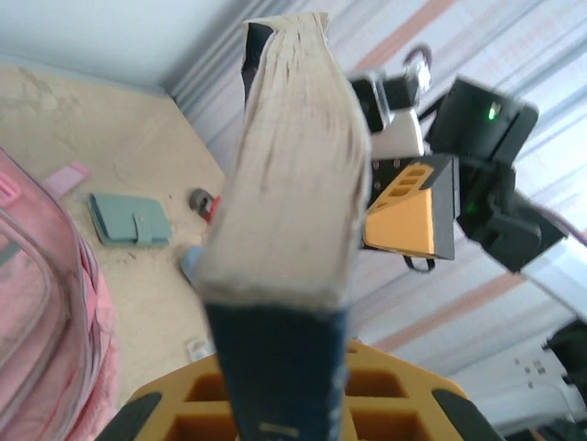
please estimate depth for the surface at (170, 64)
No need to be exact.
0.87 metres or so.

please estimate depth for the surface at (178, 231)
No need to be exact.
0.58 metres or so.

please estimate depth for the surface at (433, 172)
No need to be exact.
0.20 metres or so.

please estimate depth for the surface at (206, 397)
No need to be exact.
0.07 metres or so.

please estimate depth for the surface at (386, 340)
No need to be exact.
0.83 metres or so.

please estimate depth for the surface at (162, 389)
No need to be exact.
0.07 metres or so.

